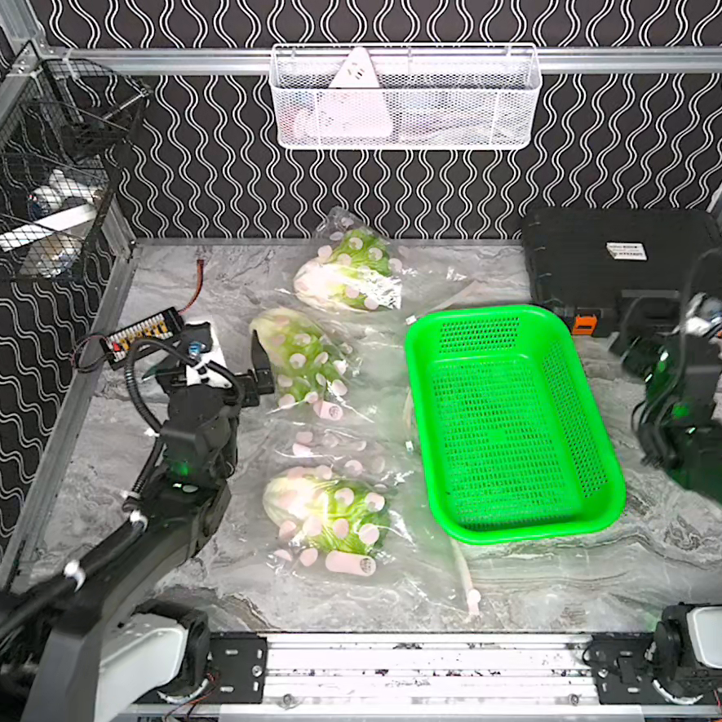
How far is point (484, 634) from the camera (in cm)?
79.2
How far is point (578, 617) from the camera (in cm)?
80.0
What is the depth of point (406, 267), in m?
1.09
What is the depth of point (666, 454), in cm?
67.2
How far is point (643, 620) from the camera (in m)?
0.80
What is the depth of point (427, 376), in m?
1.02
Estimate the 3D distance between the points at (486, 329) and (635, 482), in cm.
32.5
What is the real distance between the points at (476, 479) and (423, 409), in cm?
13.9
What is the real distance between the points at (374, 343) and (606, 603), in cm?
53.1
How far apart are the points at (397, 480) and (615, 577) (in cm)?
32.9
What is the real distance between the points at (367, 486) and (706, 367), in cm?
44.2
